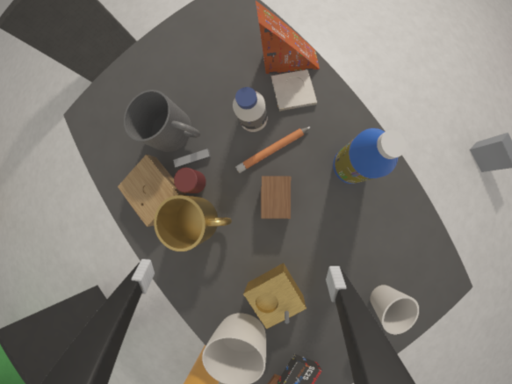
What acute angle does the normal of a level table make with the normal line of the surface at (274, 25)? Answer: 57°
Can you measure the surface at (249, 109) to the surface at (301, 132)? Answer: 10.9 centimetres
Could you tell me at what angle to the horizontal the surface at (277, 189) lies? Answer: 0°
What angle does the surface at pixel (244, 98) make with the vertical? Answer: 90°
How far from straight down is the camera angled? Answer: 6°
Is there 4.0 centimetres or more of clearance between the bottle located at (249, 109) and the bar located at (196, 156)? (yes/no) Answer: yes
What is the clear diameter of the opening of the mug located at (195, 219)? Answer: 7.4 centimetres
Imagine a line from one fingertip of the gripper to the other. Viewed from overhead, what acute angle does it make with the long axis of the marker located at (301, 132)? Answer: 32°
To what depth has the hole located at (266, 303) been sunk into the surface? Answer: 1.2 centimetres
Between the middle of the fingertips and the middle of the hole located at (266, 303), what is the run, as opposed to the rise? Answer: 12.0 centimetres
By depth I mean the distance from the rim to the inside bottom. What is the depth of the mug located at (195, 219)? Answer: 7.9 centimetres
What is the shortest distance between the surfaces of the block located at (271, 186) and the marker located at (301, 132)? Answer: 2.8 centimetres
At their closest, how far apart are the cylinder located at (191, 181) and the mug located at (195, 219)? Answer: 0.5 centimetres
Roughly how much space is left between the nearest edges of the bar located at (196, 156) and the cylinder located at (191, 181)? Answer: 1.5 centimetres
